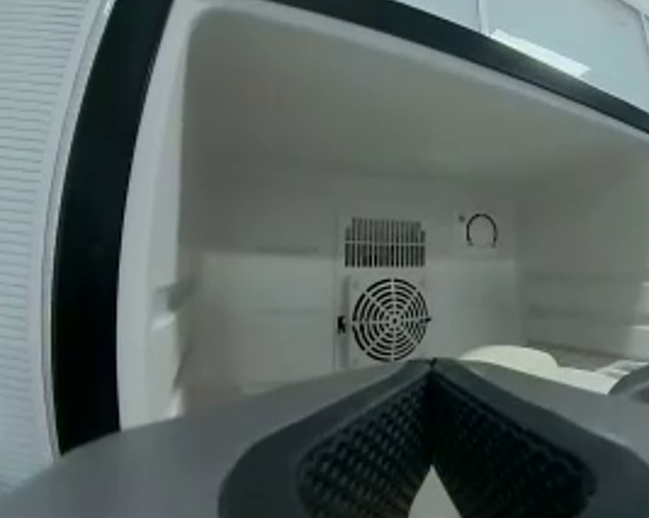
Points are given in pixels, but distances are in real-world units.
Straight-line distance, the spot at pixel 271,331 to the spot at pixel 538,117: 10.5 inches.
The z-distance from the camera to the spot at pixel 271,331 is 12.8 inches.
In this image, the depth of the spot at pixel 487,37 is roughly 5.8 inches.
